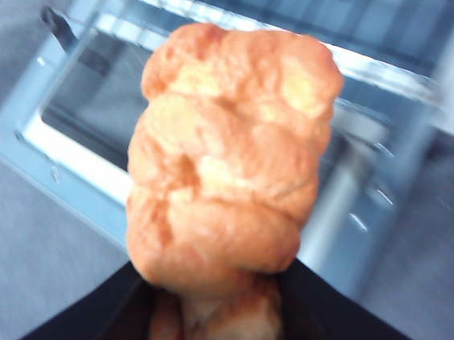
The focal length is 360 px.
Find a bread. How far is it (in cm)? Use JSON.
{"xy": [226, 155], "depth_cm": 8.3}
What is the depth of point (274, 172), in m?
0.082
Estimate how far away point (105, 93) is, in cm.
33.0
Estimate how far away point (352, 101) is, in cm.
24.0
